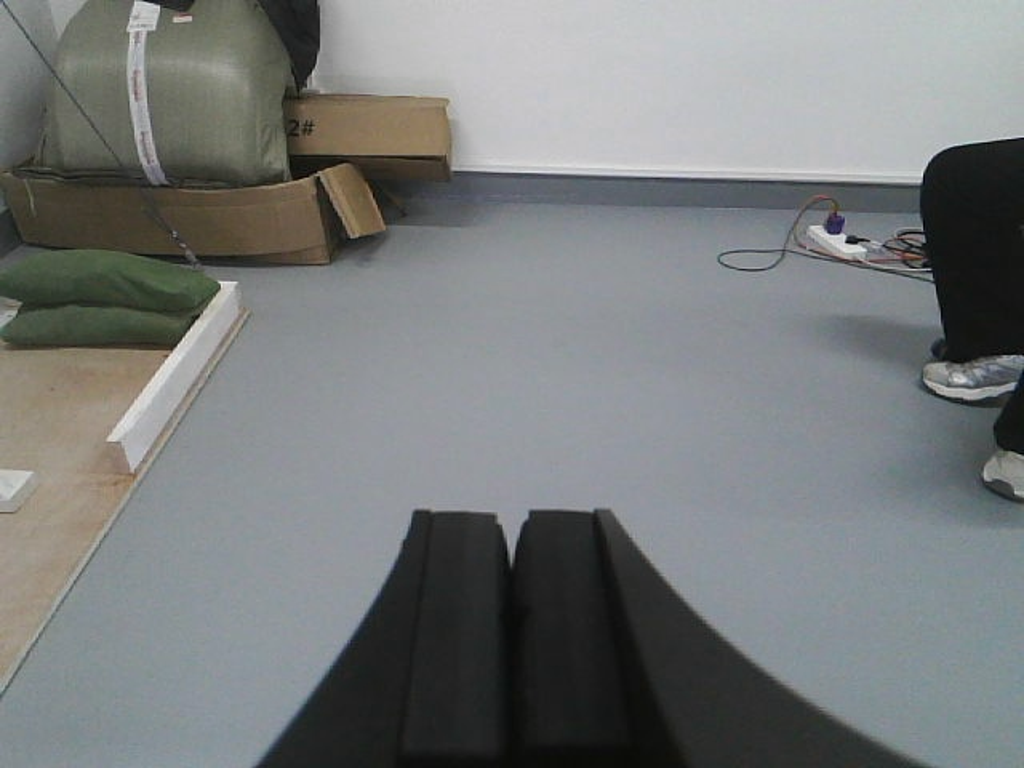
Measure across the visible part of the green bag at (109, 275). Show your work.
Real size ≈ 12.8 cm
Edge pixels: (108, 304), (111, 251)
Apparent size = √((111 - 108)² + (304 - 251)²) = 53 px
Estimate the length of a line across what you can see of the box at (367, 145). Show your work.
Real size ≈ 24.0 cm
Edge pixels: (366, 176), (369, 96)
Apparent size = √((369 - 366)² + (176 - 96)²) = 80 px
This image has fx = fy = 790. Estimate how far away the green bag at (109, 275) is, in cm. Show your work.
Depth = focal length · real size / apparent size = 790 · 12.8 / 53 = 190.8 cm
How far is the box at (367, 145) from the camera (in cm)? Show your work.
Depth = focal length · real size / apparent size = 790 · 24.0 / 80 = 237.0 cm
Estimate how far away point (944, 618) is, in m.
1.25
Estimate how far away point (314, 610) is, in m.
1.24
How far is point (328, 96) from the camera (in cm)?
252.7
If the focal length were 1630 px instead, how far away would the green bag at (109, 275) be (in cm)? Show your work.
Depth = focal length · real size / apparent size = 1630 · 12.8 / 53 = 393.7 cm
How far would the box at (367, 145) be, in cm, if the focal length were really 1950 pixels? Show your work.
Depth = focal length · real size / apparent size = 1950 · 24.0 / 80 = 585.0 cm
